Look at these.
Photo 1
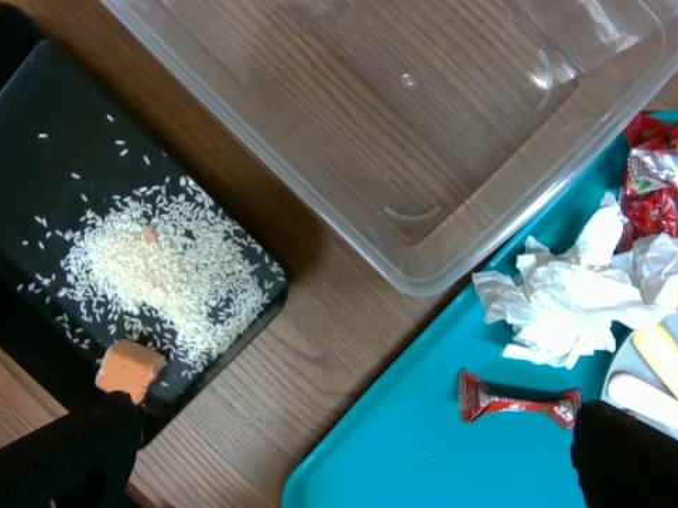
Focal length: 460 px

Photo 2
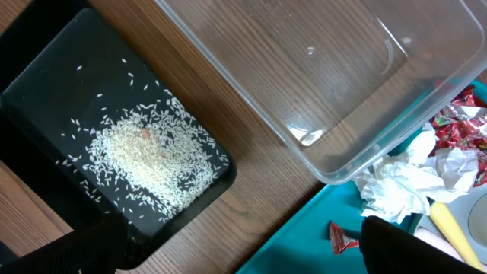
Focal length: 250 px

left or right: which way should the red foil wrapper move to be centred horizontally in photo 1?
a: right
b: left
b: left
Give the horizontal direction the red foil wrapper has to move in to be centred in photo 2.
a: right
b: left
b: left
